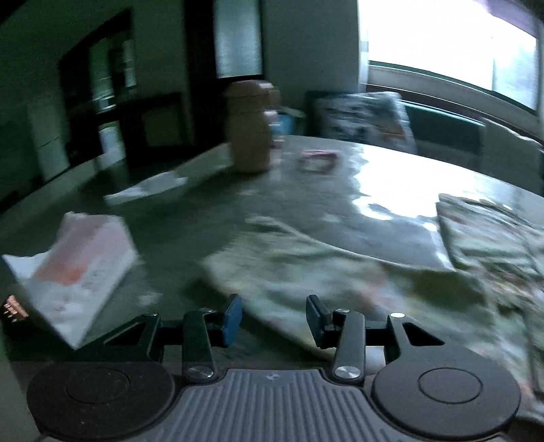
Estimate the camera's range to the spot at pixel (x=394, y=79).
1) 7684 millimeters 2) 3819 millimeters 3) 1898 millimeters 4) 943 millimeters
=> 3
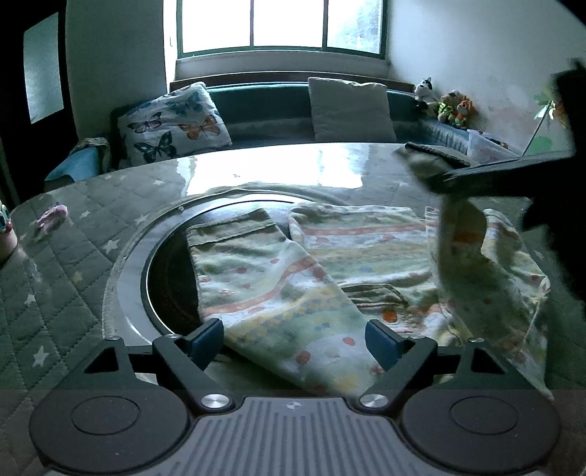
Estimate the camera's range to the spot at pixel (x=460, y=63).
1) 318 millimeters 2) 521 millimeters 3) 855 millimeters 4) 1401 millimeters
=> 4
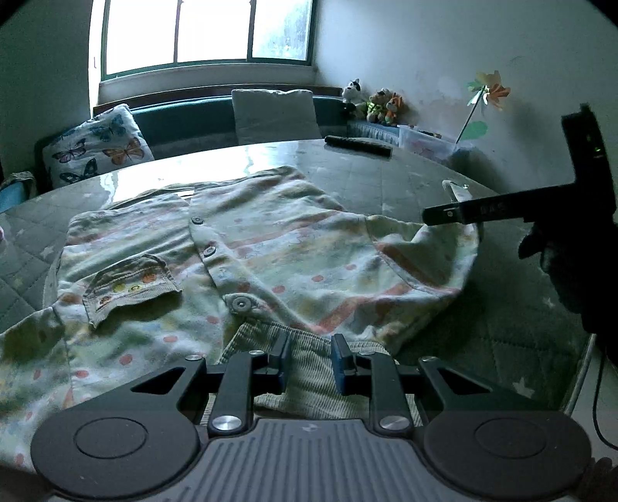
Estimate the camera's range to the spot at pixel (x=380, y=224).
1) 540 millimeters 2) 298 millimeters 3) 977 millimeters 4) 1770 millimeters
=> 2
